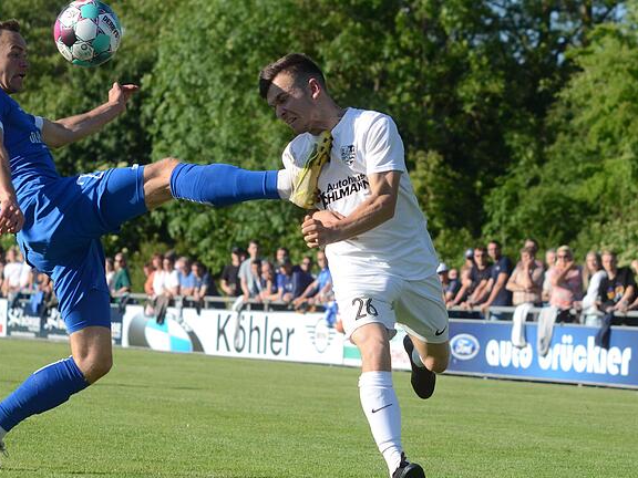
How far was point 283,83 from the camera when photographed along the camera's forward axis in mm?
8102

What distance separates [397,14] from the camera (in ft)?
156

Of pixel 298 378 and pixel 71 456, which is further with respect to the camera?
pixel 298 378

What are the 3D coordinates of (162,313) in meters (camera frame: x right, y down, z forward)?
(-3.35, 1.60, 30.47)

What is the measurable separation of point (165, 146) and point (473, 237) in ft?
36.5

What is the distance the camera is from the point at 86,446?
9.59m

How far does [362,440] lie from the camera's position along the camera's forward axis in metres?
10.8

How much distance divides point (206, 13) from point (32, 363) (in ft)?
85.3

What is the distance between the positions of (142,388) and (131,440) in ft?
20.0

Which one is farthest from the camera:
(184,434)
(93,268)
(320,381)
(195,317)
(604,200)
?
(604,200)

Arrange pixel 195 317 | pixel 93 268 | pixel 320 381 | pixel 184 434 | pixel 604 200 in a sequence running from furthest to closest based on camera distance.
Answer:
pixel 604 200
pixel 195 317
pixel 320 381
pixel 184 434
pixel 93 268

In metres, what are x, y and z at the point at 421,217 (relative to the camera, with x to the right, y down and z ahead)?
(0.61, -0.13, 8.41)

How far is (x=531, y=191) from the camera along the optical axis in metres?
47.1

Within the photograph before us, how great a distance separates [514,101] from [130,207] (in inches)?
1706

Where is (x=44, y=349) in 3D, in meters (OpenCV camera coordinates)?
(-5.45, 2.19, 28.32)

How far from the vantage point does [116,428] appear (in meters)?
10.9

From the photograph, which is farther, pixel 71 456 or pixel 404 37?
pixel 404 37

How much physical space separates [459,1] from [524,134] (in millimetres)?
5787

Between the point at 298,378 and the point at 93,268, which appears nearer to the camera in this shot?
the point at 93,268

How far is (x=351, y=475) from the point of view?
333 inches

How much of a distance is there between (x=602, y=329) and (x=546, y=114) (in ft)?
102

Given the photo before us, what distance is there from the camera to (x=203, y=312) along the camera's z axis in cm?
2949

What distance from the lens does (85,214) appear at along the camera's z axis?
316 inches
